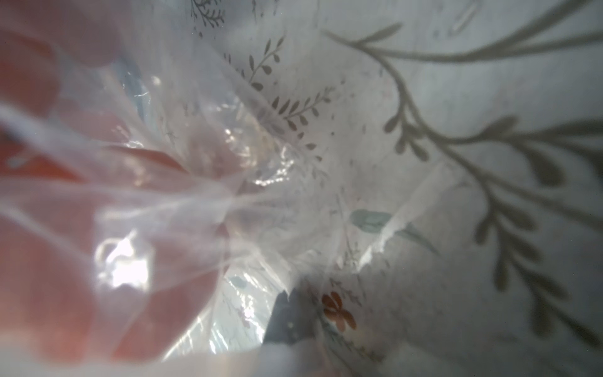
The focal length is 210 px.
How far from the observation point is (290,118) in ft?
0.275

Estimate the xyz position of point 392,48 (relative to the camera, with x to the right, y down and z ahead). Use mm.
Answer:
(26, -32, 54)

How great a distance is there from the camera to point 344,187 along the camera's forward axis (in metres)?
0.069

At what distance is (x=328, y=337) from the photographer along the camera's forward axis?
0.083 metres

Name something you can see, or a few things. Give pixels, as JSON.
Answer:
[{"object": "zip-top bag", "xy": [124, 261]}]

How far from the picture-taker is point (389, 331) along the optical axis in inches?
2.49

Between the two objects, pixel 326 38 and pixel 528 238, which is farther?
pixel 326 38

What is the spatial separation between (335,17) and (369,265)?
0.235 ft

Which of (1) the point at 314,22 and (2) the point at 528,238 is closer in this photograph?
(2) the point at 528,238

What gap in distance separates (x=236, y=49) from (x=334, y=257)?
0.102 metres

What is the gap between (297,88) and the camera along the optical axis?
0.258 ft

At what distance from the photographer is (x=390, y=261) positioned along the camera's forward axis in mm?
61

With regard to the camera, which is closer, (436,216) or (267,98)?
(436,216)

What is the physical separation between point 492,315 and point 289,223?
6.5cm

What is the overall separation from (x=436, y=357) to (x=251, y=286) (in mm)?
92

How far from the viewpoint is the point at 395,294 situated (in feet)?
0.198

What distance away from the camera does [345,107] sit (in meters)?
0.065

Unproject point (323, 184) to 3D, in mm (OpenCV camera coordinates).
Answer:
(11, 0, 75)
